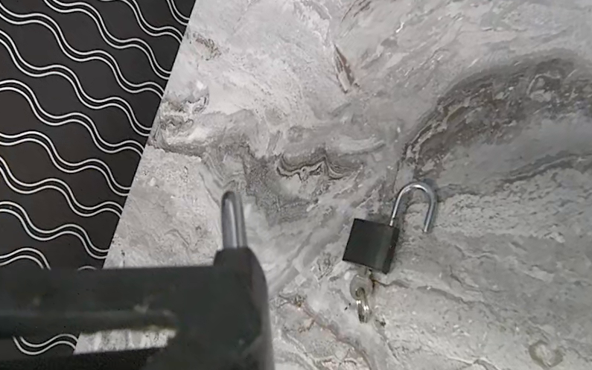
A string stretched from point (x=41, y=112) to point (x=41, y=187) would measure 8.4 cm.
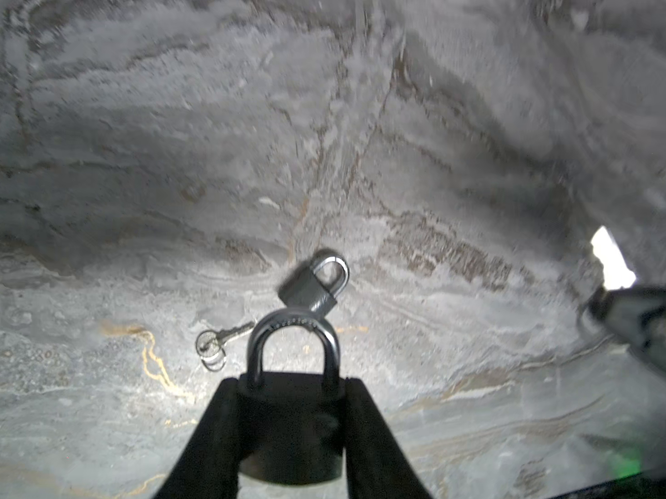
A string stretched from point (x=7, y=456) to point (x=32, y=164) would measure 15.9 cm.
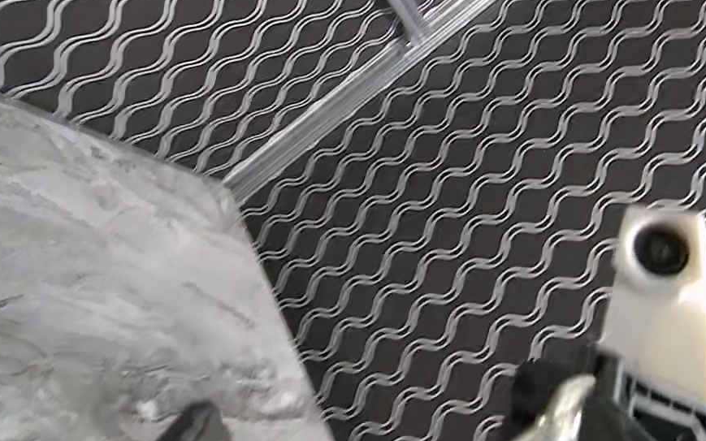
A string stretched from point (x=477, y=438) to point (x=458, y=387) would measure 5.9 cm.
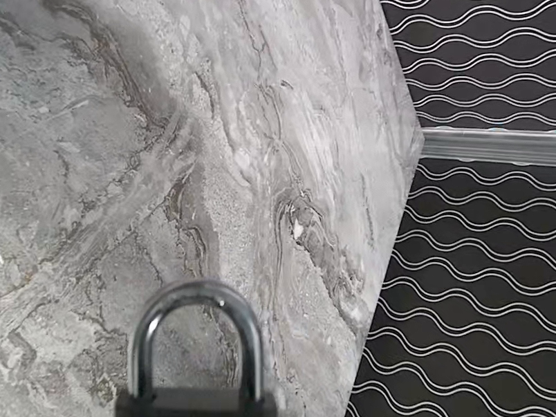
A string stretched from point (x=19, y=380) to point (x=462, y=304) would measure 65.9 cm.
